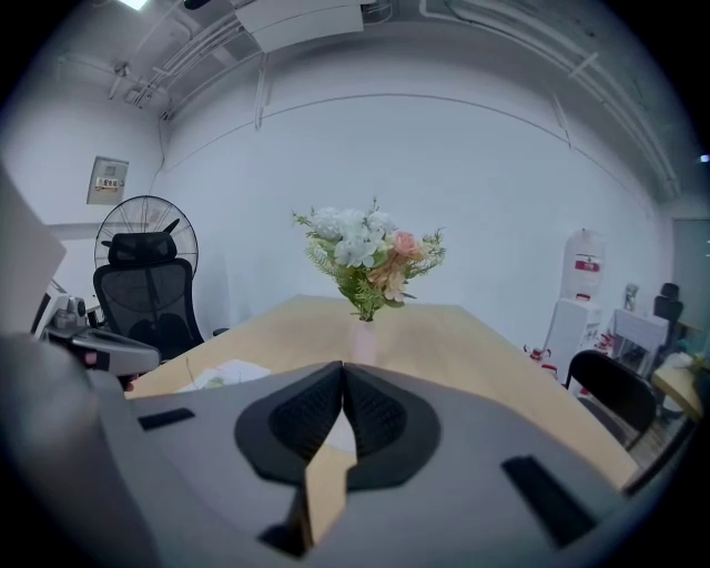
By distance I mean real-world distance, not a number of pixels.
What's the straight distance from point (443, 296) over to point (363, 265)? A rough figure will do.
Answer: It's about 86 cm.
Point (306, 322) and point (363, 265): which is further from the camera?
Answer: The more distant is point (306, 322).
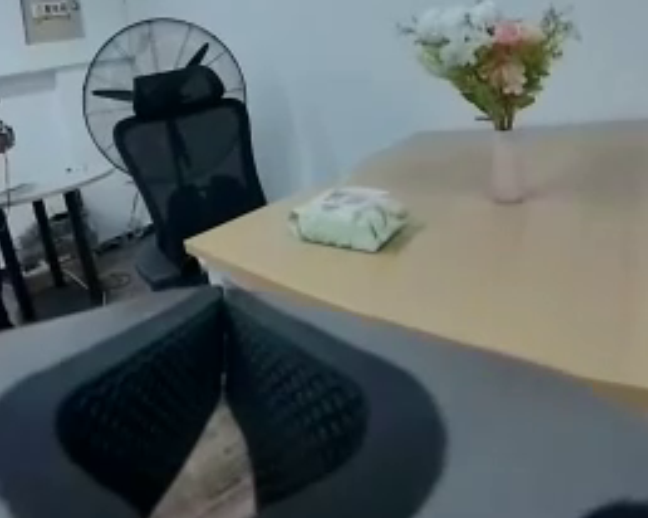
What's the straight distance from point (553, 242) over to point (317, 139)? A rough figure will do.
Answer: It's about 135 cm.
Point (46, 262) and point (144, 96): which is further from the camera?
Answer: The more distant is point (46, 262).
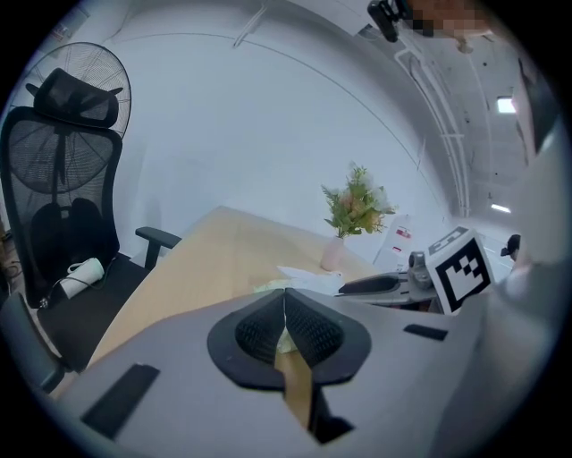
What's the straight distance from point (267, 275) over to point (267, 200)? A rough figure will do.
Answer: It's about 72 cm.
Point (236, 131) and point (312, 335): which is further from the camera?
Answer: The more distant is point (236, 131).
